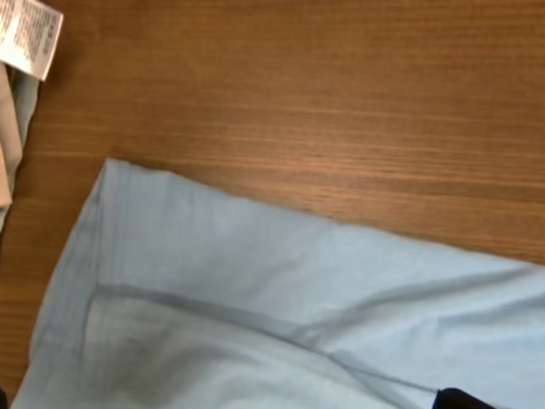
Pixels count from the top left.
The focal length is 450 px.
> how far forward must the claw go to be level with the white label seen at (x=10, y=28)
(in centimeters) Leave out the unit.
19
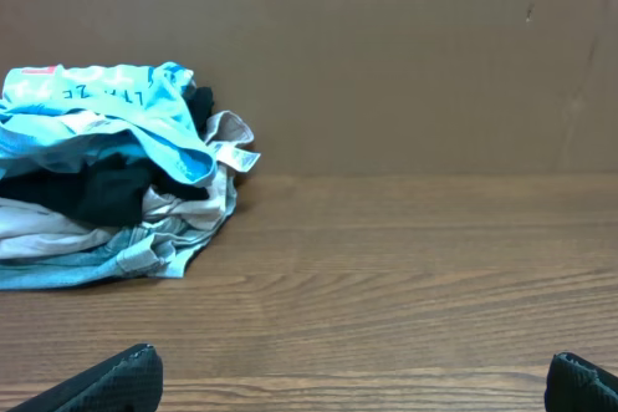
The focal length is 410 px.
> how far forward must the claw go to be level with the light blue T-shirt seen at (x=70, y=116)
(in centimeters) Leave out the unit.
28
